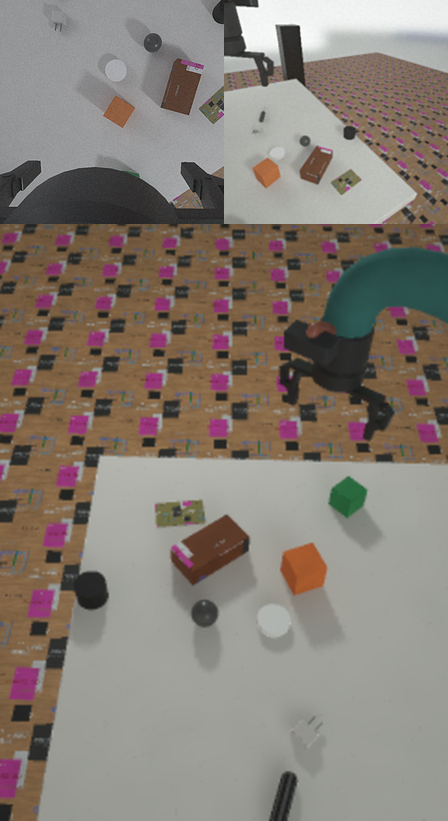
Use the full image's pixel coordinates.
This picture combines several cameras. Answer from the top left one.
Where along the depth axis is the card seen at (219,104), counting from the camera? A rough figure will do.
Around 17 inches.

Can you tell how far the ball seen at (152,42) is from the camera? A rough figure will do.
Looks like 16 inches.

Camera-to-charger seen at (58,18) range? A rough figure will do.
Somewhere near 17 inches.

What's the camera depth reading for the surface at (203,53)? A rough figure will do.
Estimated at 17 inches.

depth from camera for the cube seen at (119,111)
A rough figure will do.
The camera is 16 inches from the cube seen at (119,111).

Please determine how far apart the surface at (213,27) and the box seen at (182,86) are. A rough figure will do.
Estimated: 7 inches.

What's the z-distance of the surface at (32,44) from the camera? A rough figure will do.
Around 19 inches.

